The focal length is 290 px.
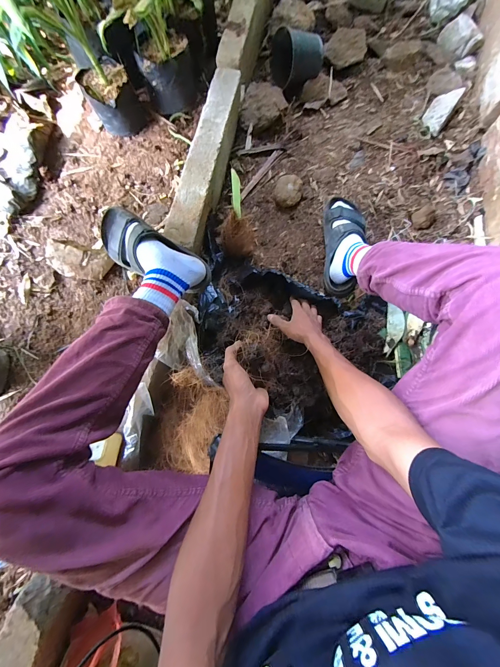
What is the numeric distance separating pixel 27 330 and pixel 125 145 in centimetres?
69.6

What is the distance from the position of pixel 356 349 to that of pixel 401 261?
0.250 meters

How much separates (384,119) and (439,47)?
0.997 feet

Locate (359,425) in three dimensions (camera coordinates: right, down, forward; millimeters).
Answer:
(149, 126, 391)

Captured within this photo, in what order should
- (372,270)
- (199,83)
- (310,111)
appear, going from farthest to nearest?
(199,83) > (310,111) > (372,270)

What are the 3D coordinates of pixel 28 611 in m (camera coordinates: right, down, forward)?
(-0.380, 0.476, 0.490)

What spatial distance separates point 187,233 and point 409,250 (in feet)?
1.539

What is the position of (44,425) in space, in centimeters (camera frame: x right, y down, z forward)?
(-25.5, 11.4, 35.3)

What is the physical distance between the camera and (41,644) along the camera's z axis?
0.481 metres

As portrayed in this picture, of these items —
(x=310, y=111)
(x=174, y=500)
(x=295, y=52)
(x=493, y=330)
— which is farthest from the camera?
(x=310, y=111)

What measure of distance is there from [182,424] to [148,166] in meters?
0.868

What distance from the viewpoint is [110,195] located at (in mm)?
937

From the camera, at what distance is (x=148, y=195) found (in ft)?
3.076

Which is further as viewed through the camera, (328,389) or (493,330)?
(328,389)

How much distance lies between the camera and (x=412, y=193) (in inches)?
33.31

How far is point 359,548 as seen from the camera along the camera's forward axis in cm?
33.0

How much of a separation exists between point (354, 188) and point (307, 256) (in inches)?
10.31

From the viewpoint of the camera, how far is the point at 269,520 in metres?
0.409

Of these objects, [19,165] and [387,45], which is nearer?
[19,165]

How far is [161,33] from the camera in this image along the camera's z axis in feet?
2.744

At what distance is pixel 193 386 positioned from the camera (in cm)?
59.7

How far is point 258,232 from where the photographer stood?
2.770ft

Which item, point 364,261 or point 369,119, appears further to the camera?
point 369,119
